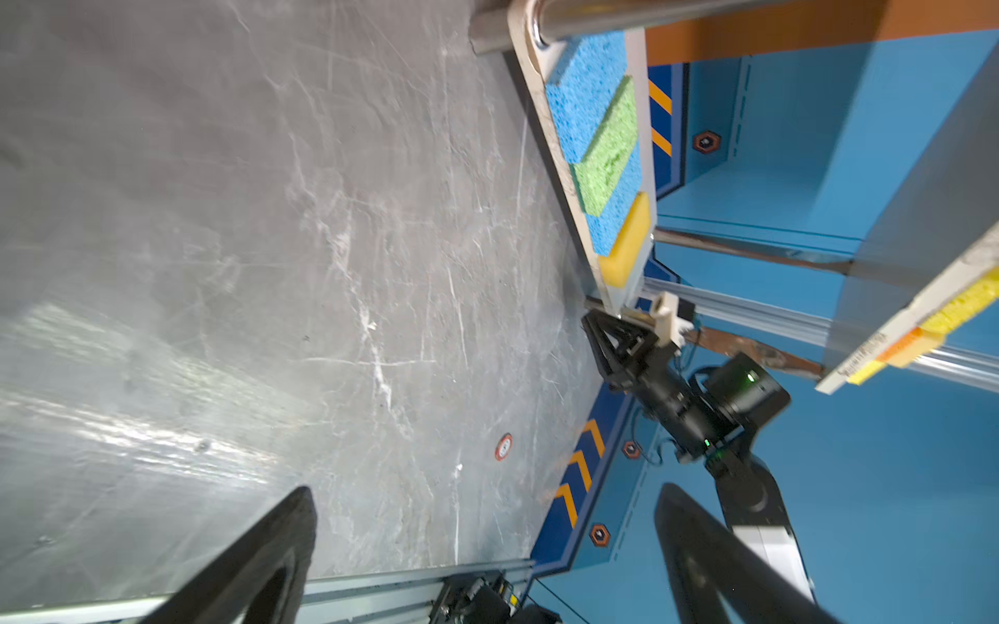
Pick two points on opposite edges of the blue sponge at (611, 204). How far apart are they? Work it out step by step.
Actual span ~ 12.5 cm
Edges: (593, 244), (638, 149)
Span in pixels = sqrt((638 - 593)**2 + (244 - 149)**2) = 105 px
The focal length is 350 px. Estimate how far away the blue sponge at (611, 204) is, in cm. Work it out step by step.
Depth = focal length * actual span / span in pixels = 350 * 12.5 / 105 = 41.7 cm
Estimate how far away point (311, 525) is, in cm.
9.3
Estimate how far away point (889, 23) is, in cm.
38.9
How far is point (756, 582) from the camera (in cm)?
6.3
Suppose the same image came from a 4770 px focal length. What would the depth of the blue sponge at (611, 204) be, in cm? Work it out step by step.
Depth = focal length * actual span / span in pixels = 4770 * 12.5 / 105 = 567.9 cm
